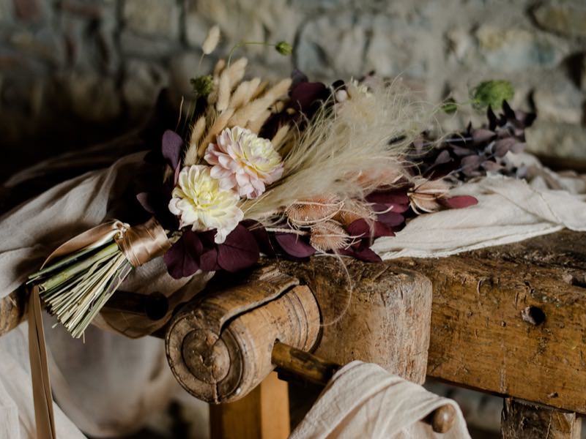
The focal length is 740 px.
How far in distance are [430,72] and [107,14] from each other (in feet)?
2.69

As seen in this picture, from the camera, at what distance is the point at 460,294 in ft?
2.78

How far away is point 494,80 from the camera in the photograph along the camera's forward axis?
4.24 feet

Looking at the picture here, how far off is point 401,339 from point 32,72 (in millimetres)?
1460

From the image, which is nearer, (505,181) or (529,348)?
(529,348)

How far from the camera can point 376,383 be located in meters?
0.72

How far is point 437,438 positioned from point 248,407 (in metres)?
0.40

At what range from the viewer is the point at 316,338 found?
0.85 metres

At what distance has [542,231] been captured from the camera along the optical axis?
0.98 m

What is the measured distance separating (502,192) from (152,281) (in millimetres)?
485

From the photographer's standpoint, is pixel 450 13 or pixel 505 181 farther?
pixel 450 13

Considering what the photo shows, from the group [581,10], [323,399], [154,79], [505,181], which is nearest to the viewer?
[323,399]

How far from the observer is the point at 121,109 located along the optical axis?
182cm

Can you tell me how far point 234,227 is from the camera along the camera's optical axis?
0.83m

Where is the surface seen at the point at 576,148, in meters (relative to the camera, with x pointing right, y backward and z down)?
(0.51, -1.32, -0.13)

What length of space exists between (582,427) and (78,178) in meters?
1.04

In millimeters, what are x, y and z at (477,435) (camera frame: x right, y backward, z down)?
(377, -1513, 443)

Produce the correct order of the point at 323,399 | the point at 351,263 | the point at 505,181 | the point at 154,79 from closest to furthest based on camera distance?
the point at 323,399, the point at 351,263, the point at 505,181, the point at 154,79

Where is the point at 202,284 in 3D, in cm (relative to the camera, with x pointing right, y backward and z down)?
(-11, -92, 8)

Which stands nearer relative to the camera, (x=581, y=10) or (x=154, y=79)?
(x=581, y=10)

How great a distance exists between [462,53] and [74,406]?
100cm

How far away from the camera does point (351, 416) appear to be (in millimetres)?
723

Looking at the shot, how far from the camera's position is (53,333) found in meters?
1.38
